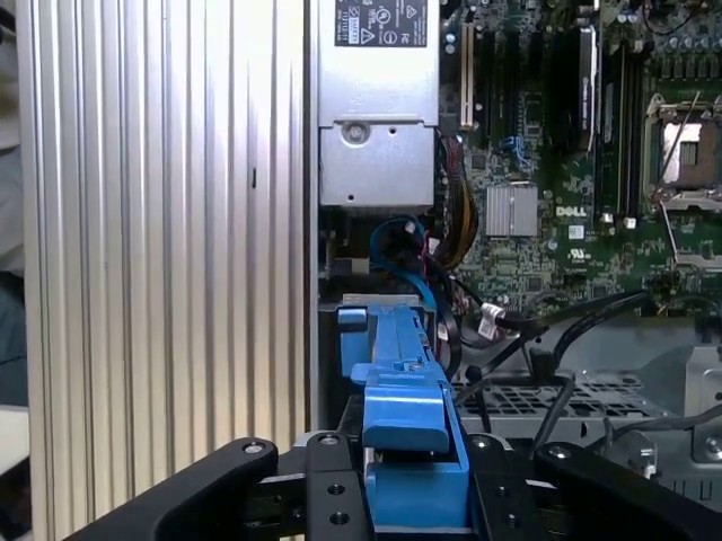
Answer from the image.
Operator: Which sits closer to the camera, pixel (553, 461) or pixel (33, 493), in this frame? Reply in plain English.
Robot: In this photo, of pixel (553, 461) and pixel (33, 493), the one closer to the camera is pixel (553, 461).
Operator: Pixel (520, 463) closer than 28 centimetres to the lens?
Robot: yes
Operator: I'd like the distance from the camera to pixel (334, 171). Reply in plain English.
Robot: The distance from the camera to pixel (334, 171) is 24.5 centimetres.
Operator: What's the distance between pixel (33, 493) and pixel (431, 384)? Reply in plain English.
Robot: In the real scene, pixel (33, 493) and pixel (431, 384) are separated by 48.8 centimetres, point to point.
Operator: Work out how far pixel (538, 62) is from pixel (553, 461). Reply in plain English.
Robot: A string stretched from pixel (538, 62) to pixel (553, 461) would measure 36.6 centimetres.
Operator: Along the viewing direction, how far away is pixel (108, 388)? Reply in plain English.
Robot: From the lens, pixel (108, 388) is about 42.1 centimetres away.
